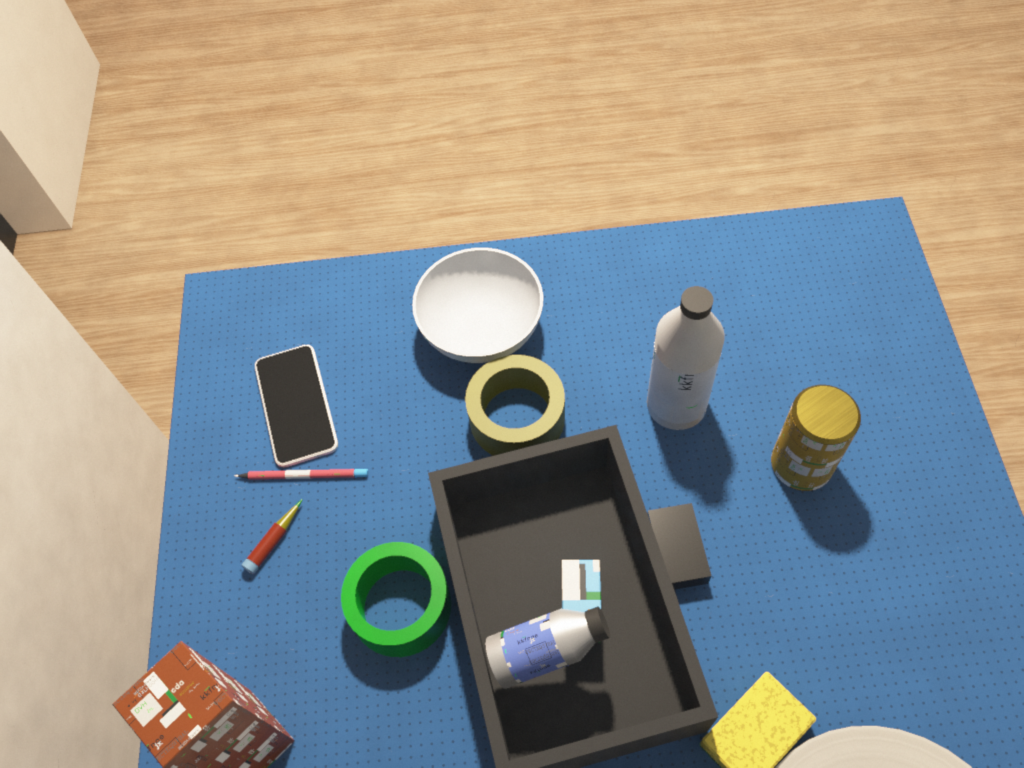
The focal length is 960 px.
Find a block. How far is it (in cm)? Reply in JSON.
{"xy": [681, 545], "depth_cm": 97.2}
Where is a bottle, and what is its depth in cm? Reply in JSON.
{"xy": [544, 644], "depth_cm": 85.8}
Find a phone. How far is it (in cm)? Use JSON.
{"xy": [295, 406], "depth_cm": 109.7}
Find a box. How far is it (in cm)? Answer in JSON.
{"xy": [200, 716], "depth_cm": 75.1}
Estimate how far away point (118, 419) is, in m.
1.422
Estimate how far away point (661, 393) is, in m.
1.012
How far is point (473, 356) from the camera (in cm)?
105.9
